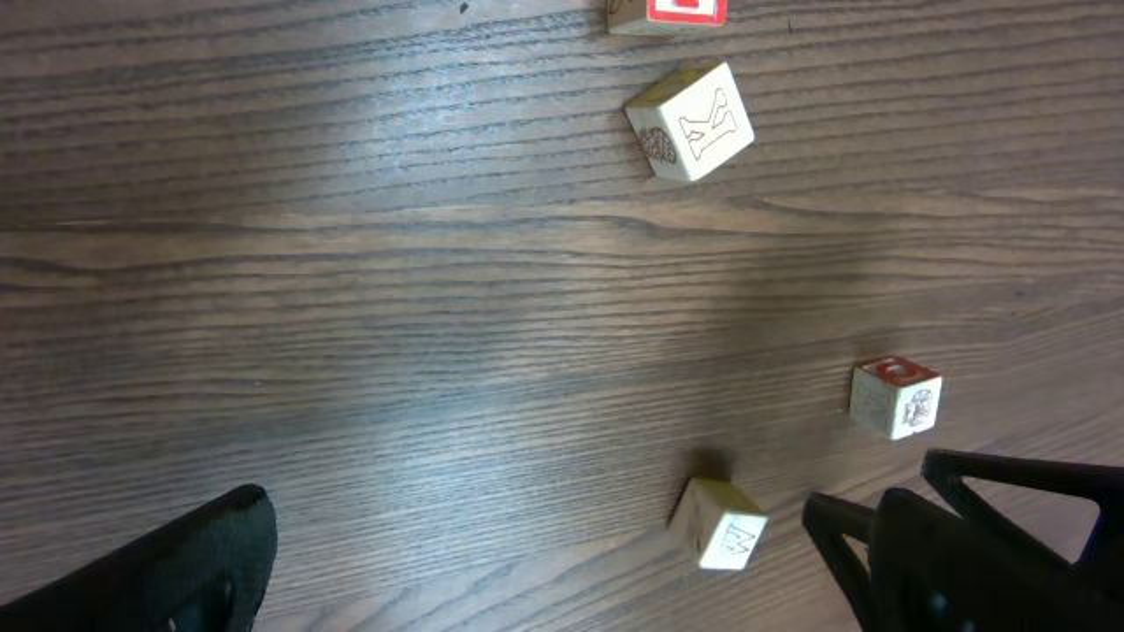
Looking at this photo, is the small cube at [720, 520] or the pale block at [689, 116] farther from where the picture was taken? Use a full sentence.
Of the small cube at [720, 520] and the pale block at [689, 116], the camera is farther from the small cube.

What's the minimum gripper opening that fits around the small cube at [720, 520]? Use a full sentence.
The estimated width of the small cube at [720, 520] is 1.5 in.

Width of the pale block at [689, 116] please. Use a full sentence.
A grasp on the pale block at [689, 116] requires a jaw opening of about 1.5 in.

